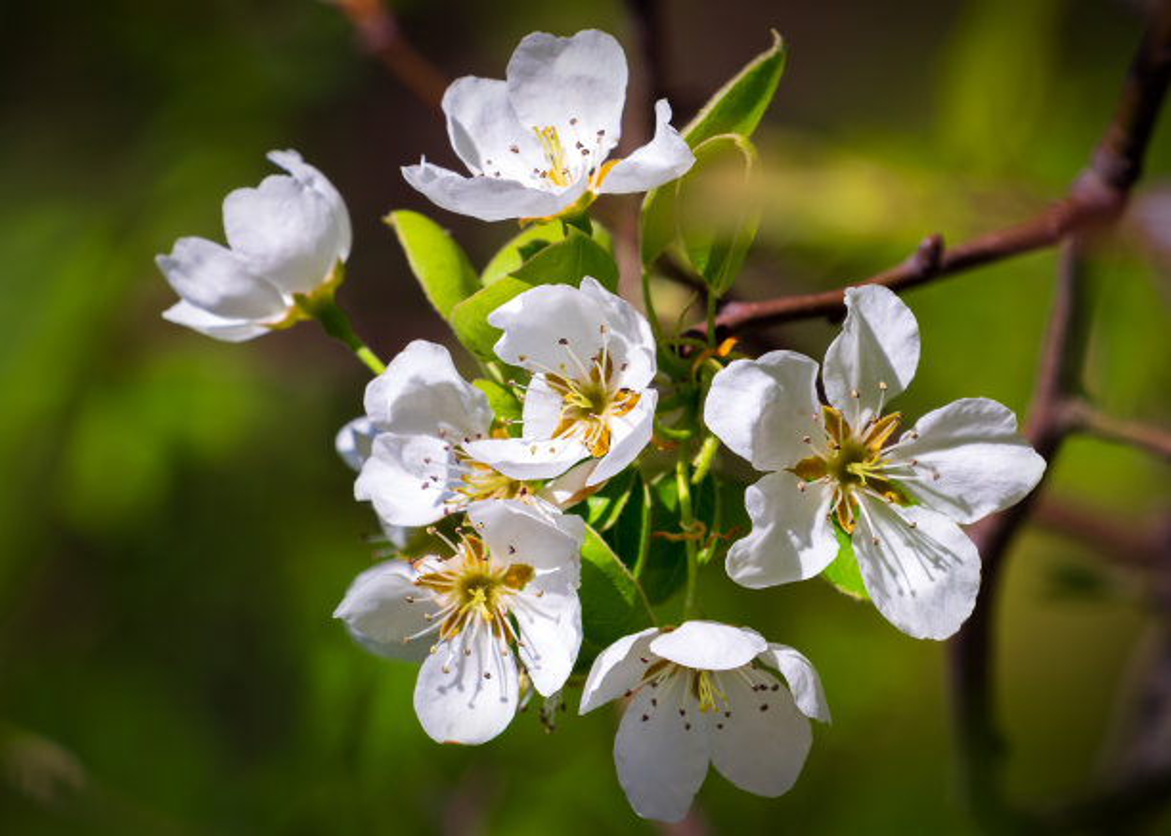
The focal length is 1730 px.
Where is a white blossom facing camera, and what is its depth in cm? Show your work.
Pixel: (869, 469)
Edges: (758, 362), (976, 592)
Apparent size = √((976 − 758)² + (592 − 362)²) = 317 px
Physical size ≈ 2.9 cm
Distance = focal length × physical size ÷ apparent size = 1730 × 2.9 ÷ 317 = 15.8 cm
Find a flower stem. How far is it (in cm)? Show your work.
Pixel: (687, 530)
Edges: (682, 446), (691, 616)
Apparent size = √((691 − 682)² + (616 − 446)²) = 170 px
Physical size ≈ 1.6 cm
Distance = focal length × physical size ÷ apparent size = 1730 × 1.6 ÷ 170 = 16.3 cm
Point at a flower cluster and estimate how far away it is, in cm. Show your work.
Pixel: (611, 444)
Edges: (274, 154), (948, 636)
Apparent size = √((948 − 274)² + (636 − 154)²) = 829 px
Physical size ≈ 7.8 cm
Distance = focal length × physical size ÷ apparent size = 1730 × 7.8 ÷ 829 = 16.3 cm
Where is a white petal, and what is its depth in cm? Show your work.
Pixel: (488, 194)
Edges: (406, 180), (580, 196)
Apparent size = √((580 − 406)² + (196 − 180)²) = 175 px
Physical size ≈ 1.6 cm
Distance = focal length × physical size ÷ apparent size = 1730 × 1.6 ÷ 175 = 15.8 cm
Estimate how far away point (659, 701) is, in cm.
16.6
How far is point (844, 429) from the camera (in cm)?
16.4
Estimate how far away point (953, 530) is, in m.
0.157
